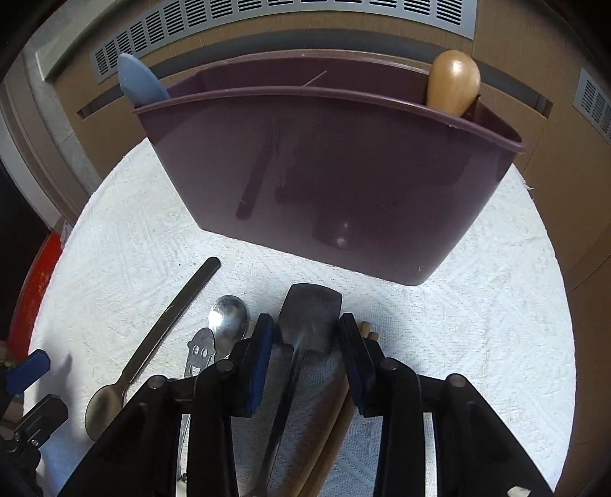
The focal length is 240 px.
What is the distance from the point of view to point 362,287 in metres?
0.14

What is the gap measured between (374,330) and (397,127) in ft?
0.34

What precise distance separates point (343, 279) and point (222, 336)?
0.08m

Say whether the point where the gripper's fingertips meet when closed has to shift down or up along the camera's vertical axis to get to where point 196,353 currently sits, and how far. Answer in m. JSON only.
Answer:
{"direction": "down", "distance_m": 0.018}

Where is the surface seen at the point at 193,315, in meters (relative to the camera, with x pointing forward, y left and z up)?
(0.132, 0.069, -0.035)

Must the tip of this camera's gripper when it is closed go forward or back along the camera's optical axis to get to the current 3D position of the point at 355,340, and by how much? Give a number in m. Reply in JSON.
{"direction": "back", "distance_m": 0.035}

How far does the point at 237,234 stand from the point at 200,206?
3.2 cm

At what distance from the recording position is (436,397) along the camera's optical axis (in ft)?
0.20

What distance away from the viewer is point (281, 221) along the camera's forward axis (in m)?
0.12

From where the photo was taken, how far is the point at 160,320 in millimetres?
128

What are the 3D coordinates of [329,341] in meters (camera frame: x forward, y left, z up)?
(0.117, -0.013, -0.042)

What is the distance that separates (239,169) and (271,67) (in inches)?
3.27

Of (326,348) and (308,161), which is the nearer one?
(308,161)

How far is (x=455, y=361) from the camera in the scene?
106mm

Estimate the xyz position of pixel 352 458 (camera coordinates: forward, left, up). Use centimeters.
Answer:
(8.5, -2.4, -10.0)

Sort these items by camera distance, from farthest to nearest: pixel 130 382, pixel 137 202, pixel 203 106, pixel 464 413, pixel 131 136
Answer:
1. pixel 131 136
2. pixel 137 202
3. pixel 130 382
4. pixel 203 106
5. pixel 464 413

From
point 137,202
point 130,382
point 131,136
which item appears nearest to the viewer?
point 130,382

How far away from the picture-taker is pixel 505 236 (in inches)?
5.88

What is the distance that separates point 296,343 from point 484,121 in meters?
0.14

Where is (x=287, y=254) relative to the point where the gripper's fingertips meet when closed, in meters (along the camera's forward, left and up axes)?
(0.023, 0.012, 0.040)

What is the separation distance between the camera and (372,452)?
0.282ft

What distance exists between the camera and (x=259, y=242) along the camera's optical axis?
152 millimetres

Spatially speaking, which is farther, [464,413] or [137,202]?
[137,202]

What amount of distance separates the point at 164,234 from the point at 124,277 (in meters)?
0.05

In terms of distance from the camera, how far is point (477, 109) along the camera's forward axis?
74 mm

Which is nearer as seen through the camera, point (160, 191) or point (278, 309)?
point (278, 309)

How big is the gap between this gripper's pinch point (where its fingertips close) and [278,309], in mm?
18
